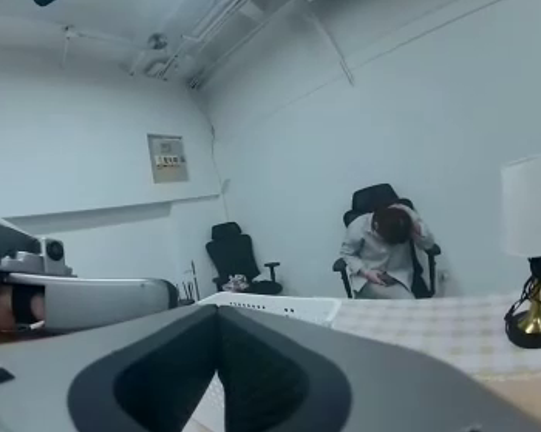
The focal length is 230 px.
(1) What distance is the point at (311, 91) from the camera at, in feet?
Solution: 6.3
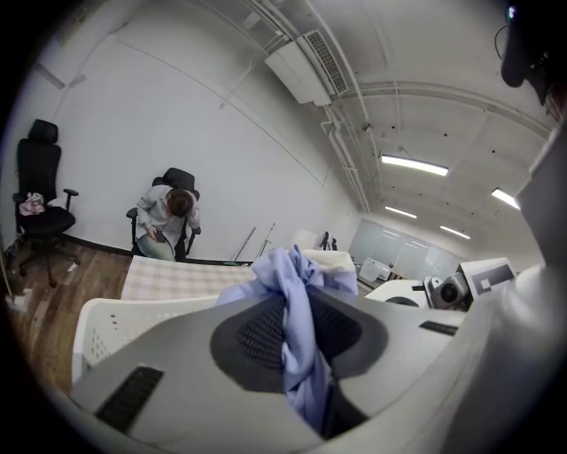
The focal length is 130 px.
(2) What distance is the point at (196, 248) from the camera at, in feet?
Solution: 5.0
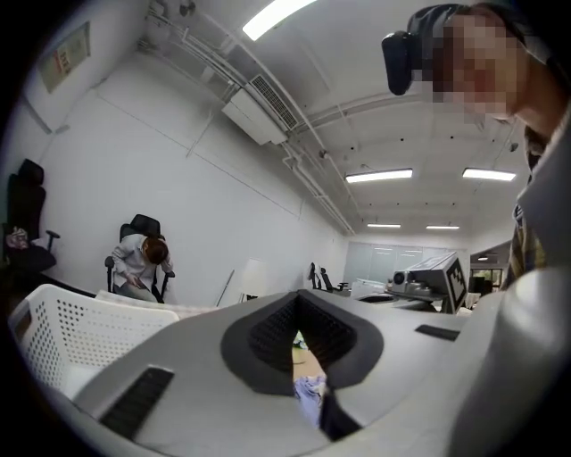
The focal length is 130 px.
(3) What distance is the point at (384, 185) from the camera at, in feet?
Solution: 10.9
